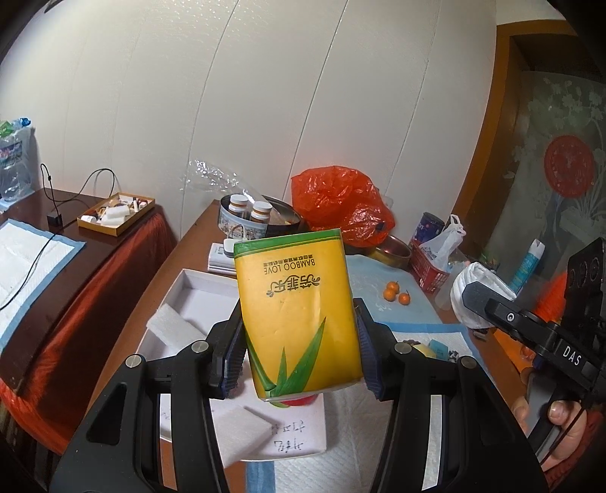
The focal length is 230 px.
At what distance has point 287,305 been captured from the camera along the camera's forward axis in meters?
0.093

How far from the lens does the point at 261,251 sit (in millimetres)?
99

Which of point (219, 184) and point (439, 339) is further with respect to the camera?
point (219, 184)

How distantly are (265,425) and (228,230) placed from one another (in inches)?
20.38

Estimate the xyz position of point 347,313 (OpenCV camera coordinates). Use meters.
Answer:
(0.020, 0.028, 0.095)

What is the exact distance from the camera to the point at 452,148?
2.620 feet

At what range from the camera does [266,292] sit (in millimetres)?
94

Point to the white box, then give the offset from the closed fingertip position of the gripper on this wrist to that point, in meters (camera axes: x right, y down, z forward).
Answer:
(197, 288), offset (-0.200, 0.043, 0.289)

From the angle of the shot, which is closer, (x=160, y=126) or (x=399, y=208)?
(x=160, y=126)

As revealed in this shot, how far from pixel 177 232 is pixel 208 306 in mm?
635

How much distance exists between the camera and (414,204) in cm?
91.6

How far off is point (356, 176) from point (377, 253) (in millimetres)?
243

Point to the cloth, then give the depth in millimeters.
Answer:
(461, 305), 127 millimeters

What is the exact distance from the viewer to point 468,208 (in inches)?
32.84

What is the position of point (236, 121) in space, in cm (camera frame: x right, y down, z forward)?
(-22.5, -44.4, 71.3)

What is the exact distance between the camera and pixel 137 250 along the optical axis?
0.618 meters

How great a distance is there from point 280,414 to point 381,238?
1.859ft

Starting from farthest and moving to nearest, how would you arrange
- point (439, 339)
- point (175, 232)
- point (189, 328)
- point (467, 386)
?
point (175, 232) → point (439, 339) → point (189, 328) → point (467, 386)

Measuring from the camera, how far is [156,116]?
0.656 metres
